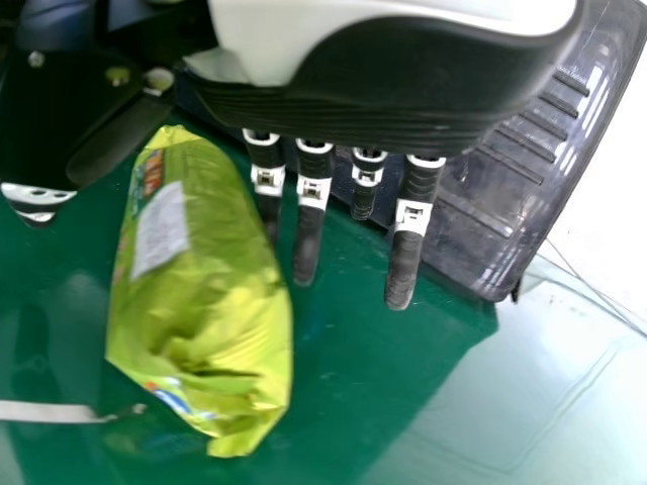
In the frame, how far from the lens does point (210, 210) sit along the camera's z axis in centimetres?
10.7

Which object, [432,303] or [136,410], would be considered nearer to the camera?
[136,410]

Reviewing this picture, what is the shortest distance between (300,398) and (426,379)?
0.229ft

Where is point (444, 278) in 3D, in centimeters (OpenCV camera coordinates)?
(7.5, 3.4, 30.0)

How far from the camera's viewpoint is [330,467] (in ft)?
0.345

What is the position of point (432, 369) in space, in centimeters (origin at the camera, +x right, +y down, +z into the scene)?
(4.0, 6.6, 17.9)

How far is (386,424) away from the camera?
0.433ft

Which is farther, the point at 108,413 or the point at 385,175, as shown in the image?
the point at 385,175

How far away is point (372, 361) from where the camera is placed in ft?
0.537

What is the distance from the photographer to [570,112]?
0.222 meters

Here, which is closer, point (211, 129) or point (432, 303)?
point (432, 303)

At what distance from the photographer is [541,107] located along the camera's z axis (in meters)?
0.228

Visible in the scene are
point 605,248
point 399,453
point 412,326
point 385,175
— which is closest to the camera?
point 399,453

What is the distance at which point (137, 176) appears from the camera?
0.452 feet

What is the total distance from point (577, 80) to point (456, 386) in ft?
0.691

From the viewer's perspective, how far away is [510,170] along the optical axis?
9.58 inches

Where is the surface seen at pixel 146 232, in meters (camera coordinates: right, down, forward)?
(-0.059, -0.001, 0.099)

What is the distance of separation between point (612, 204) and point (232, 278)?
0.695 metres

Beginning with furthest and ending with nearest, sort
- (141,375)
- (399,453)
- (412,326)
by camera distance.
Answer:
(412,326) → (399,453) → (141,375)

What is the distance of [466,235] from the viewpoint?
262mm

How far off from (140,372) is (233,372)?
0.89 inches

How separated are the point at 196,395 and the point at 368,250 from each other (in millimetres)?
209

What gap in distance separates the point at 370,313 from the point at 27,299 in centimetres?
15.9
